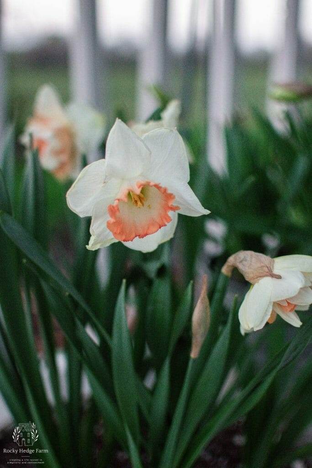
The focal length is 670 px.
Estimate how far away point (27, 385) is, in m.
0.478
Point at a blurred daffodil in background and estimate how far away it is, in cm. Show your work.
Pixel: (62, 133)
Edges: (38, 91), (80, 167)
Span in the image = sqrt((80 - 38)^2 + (167 - 91)^2) = 87 px
Real span ≈ 7.9 cm
Distance = focal length * real span / span in the image = 670 * 7.9 / 87 = 60.8 cm
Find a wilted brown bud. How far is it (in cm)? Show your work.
Pixel: (200, 319)
Edges: (194, 358), (206, 274)
Span in the image = sqrt((206 - 194)^2 + (358 - 274)^2) = 85 px
Real span ≈ 5.4 cm
Distance = focal length * real span / span in the image = 670 * 5.4 / 85 = 42.6 cm
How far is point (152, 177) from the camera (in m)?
0.387
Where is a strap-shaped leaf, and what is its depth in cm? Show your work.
Pixel: (207, 385)
Edges: (175, 465), (236, 301)
Span in the image = sqrt((236 - 175)^2 + (465 - 301)^2) = 175 px
Real span ≈ 11.8 cm
Distance = focal length * real span / span in the image = 670 * 11.8 / 175 = 45.2 cm
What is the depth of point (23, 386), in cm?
49.7
